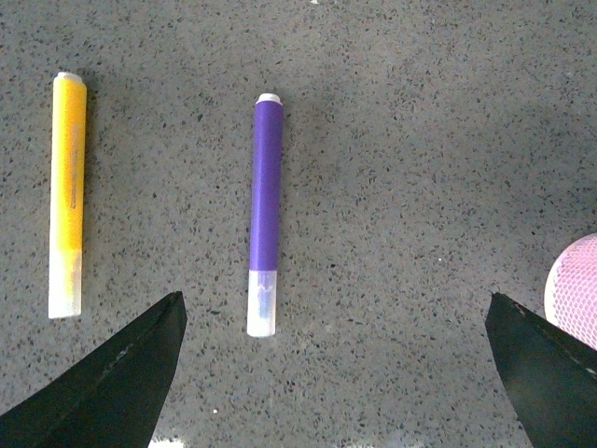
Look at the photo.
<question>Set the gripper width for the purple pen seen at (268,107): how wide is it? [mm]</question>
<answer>Around 14 mm</answer>
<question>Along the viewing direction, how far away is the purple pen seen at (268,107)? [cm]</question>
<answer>Around 20.4 cm</answer>
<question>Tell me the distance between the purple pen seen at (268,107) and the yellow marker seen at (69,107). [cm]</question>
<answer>Around 10.6 cm</answer>
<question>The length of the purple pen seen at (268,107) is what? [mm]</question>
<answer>Around 132 mm</answer>
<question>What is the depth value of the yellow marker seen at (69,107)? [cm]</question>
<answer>Around 19.8 cm</answer>
